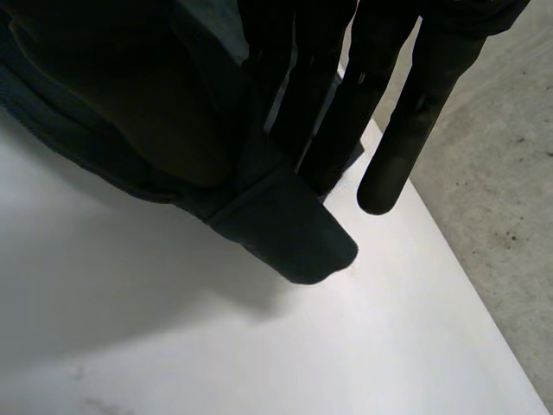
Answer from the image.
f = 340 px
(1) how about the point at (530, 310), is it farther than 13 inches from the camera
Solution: Yes
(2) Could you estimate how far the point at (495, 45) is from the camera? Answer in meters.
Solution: The point at (495, 45) sits about 0.489 meters away.
